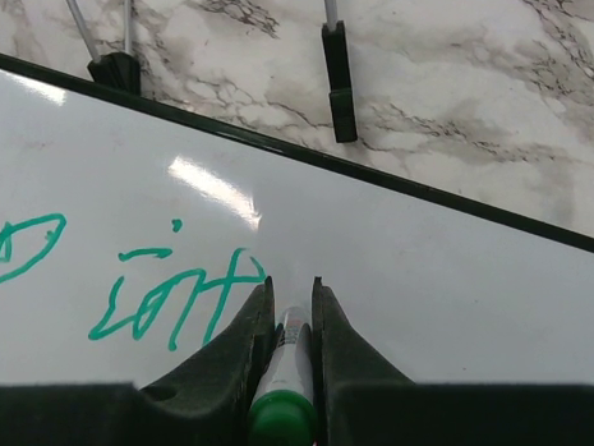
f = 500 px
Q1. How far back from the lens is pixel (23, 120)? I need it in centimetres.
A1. about 19.6 centimetres

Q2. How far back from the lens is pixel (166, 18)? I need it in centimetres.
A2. about 35.5 centimetres

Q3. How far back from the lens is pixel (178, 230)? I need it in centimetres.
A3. about 19.6 centimetres

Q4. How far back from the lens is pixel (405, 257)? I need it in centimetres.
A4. about 19.0 centimetres

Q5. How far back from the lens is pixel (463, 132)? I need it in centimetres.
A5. about 30.2 centimetres

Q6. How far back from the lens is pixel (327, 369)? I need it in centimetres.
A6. about 8.8 centimetres

